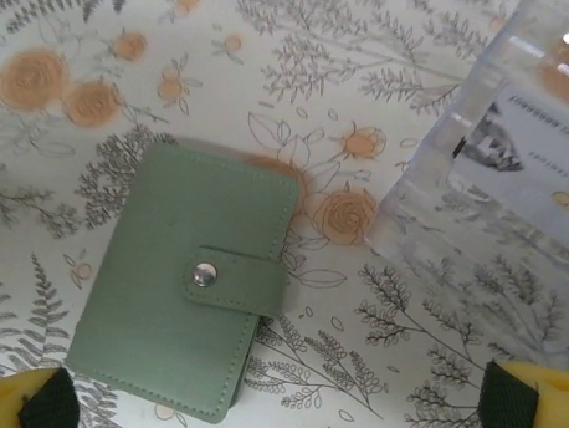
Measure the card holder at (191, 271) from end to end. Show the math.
Actual span ≈ 10.5 cm
Edge pixels: (148, 399), (239, 162)
Span in the image = √((239 − 148)² + (399 − 162)²) = 254 px
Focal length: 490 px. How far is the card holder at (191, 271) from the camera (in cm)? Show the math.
Distance from the camera = focal length × actual span ÷ span in the image = 490 × 10.5 ÷ 254 = 20.3 cm
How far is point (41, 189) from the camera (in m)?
0.243
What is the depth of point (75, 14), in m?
0.279
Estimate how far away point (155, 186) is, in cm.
21.6
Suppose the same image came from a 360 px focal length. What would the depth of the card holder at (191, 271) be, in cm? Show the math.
Distance from the camera = focal length × actual span ÷ span in the image = 360 × 10.5 ÷ 254 = 14.9 cm
